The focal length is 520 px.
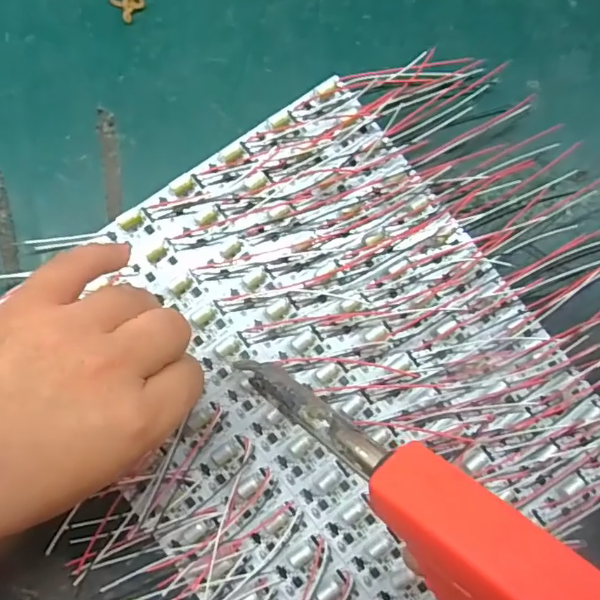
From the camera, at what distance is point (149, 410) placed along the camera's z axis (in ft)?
0.66

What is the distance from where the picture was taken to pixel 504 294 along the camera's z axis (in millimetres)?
305

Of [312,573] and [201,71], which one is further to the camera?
[201,71]

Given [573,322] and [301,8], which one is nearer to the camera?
[573,322]

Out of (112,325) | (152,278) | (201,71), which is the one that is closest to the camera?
(112,325)

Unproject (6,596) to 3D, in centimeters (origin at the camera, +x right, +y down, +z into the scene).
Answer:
(-14.7, 14.9, 25.0)

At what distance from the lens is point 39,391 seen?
0.19m

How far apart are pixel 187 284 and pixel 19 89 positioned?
152 millimetres

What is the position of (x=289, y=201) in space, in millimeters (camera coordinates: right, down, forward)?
(-6, -56, 307)

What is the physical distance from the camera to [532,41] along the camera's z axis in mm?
353

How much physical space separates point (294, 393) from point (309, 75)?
0.686ft

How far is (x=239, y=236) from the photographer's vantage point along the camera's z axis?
299 millimetres

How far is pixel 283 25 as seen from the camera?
339 millimetres

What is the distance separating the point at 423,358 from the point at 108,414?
176 millimetres

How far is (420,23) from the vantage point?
0.35 m

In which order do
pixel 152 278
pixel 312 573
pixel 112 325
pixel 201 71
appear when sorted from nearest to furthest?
pixel 112 325, pixel 312 573, pixel 152 278, pixel 201 71

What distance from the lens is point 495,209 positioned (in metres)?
0.32

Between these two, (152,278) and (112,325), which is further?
(152,278)

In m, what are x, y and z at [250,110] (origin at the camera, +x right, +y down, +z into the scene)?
(-0.030, -0.114, 0.324)

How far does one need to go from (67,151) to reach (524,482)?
321mm

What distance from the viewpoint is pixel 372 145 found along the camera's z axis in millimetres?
321

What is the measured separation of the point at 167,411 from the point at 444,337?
0.540 ft

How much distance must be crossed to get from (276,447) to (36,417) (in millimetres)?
129
